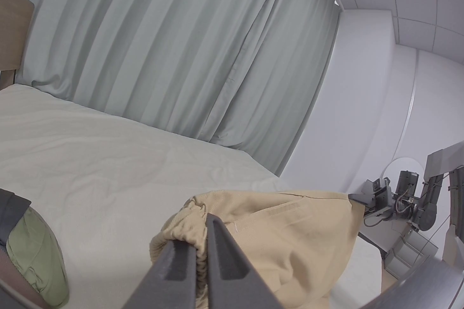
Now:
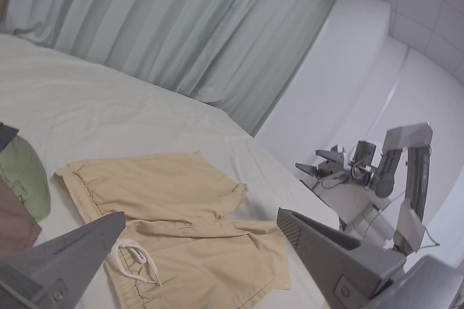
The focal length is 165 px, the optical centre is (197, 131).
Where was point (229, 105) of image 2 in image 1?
[251, 146]
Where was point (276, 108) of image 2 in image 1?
[299, 142]
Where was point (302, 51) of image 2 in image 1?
[317, 80]
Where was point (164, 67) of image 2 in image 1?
[182, 115]
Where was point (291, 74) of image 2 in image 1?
[309, 105]
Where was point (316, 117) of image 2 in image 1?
[342, 145]
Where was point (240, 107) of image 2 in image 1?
[262, 146]
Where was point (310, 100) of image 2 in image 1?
[333, 128]
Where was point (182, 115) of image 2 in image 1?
[206, 166]
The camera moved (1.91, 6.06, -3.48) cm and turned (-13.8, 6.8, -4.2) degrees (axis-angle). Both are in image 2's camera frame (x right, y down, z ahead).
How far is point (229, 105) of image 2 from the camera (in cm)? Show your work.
Same point in image 1: (251, 146)
Lens distortion: small
Without the rotation = (251, 146) rotated by (13.8, -6.8, 4.2) degrees = (230, 109)
Shift in y = 109 − 105 = 4 px, too small to triangulate
Depth by eye ≈ 178.8 cm
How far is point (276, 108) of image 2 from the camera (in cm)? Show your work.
Same point in image 1: (299, 142)
Lens distortion: too large to triangulate
Depth by eye ≈ 213.7 cm
